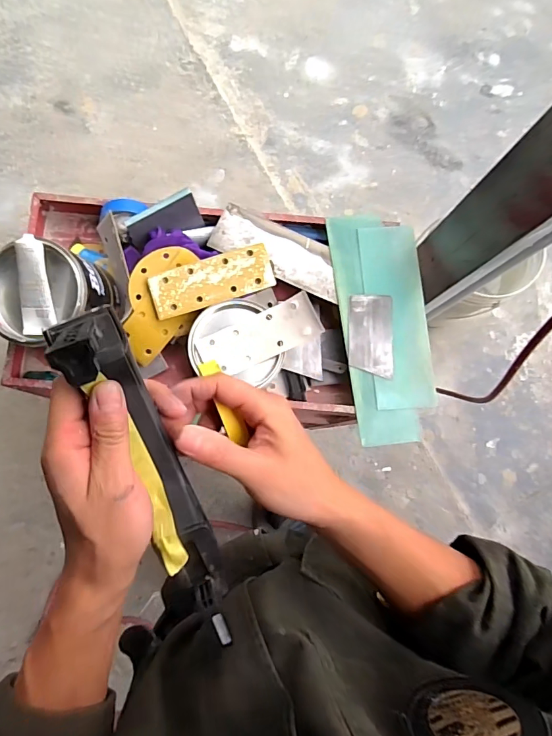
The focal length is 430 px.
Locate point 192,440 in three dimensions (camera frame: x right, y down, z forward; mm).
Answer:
(-51, 44, 250)

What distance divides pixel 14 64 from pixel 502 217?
1822 millimetres

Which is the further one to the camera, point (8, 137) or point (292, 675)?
point (8, 137)

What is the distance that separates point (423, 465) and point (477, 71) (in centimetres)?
156.1

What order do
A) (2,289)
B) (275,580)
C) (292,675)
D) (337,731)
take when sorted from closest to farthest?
(337,731), (292,675), (275,580), (2,289)

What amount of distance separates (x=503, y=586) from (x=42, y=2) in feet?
7.447

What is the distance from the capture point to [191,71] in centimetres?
161.9

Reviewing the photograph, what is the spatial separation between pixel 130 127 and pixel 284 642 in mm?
1761

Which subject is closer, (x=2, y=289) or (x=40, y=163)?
(x=2, y=289)

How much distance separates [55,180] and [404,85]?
1.378 m

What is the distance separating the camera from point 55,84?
1.535 meters

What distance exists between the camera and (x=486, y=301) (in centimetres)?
122.5

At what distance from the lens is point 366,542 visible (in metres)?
0.300

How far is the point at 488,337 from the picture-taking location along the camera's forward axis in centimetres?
160.7

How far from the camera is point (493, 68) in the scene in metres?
1.822

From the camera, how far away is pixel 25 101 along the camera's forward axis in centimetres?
150.2

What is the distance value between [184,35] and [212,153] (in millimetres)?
533

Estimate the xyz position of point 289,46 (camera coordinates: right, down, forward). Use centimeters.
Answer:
(4.2, -127.1, 172.3)

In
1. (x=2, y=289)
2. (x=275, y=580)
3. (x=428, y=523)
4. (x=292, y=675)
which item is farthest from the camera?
(x=428, y=523)

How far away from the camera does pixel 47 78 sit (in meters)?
1.531

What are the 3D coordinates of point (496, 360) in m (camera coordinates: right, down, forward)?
(0.765, -0.023, 1.616)

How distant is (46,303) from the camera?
56.8 cm
